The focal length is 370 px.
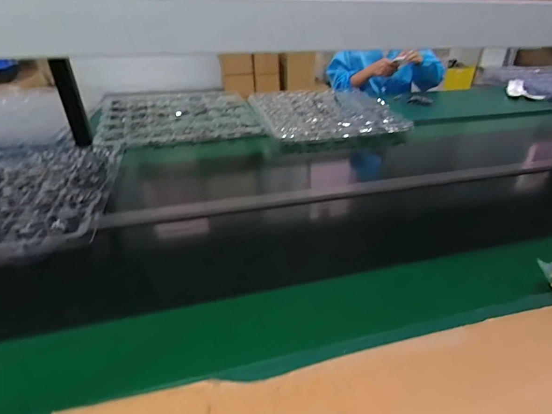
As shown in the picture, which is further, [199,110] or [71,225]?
[199,110]

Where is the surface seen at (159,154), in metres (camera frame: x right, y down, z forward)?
(-0.369, -0.170, 1.223)

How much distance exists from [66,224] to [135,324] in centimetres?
27.0

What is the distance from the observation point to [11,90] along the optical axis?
151.9 cm

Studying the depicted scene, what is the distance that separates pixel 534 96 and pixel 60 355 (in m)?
1.829

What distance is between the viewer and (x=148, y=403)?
0.461 m

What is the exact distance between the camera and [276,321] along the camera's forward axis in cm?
65.3

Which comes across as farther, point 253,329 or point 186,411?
point 253,329

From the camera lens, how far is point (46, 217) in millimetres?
790

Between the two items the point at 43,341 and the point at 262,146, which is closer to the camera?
the point at 43,341

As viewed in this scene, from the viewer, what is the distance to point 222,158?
1283 mm

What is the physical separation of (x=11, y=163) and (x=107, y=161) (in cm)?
24.6

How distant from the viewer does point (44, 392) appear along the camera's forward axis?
0.525 meters

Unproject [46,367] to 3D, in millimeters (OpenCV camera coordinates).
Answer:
(-314, 223, 541)

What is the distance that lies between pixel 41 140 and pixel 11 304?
0.577 m

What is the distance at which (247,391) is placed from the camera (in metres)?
0.466

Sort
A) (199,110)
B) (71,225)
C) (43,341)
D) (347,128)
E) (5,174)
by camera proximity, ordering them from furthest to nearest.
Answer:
(199,110), (347,128), (5,174), (71,225), (43,341)

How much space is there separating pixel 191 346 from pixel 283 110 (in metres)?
0.975

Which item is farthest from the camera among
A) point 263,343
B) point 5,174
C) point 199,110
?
point 199,110

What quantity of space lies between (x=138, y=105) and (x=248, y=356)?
3.894ft

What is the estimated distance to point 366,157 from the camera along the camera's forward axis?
6.429ft

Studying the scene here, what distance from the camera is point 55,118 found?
1.298 m

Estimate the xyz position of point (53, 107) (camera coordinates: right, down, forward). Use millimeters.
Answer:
(-756, -344, 1342)
